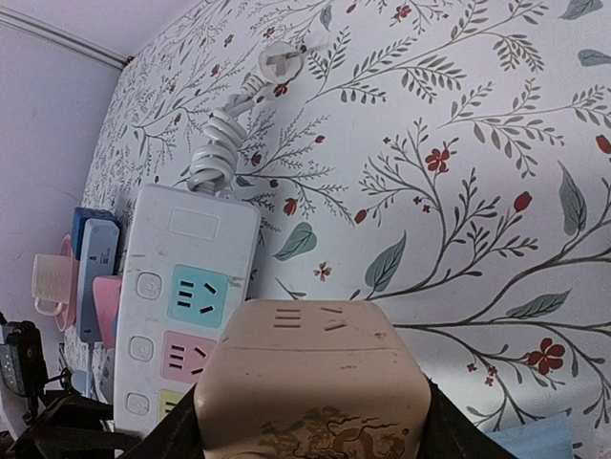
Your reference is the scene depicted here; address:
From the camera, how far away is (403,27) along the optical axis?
177 millimetres

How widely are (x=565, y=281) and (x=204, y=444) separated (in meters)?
0.142

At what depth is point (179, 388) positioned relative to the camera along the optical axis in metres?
0.178

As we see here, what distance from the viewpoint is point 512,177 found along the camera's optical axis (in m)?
0.127

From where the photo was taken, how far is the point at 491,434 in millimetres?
105

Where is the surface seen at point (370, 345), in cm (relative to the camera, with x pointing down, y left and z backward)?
(3.1, -1.7, -8.2)

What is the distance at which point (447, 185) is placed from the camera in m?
0.147

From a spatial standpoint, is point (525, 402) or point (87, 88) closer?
point (525, 402)

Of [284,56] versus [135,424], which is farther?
[284,56]

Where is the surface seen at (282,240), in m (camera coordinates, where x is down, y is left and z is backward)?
(0.008, 0.016, -0.207)

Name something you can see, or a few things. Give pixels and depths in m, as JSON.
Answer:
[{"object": "cube", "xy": [310, 382], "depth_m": 0.065}]

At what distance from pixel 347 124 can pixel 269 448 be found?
175 millimetres

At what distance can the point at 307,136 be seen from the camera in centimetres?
21.0

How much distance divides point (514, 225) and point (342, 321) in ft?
0.295

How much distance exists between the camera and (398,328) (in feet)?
0.491

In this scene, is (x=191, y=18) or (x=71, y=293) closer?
(x=191, y=18)

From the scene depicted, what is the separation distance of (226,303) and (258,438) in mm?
128

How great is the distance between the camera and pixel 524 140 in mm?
125
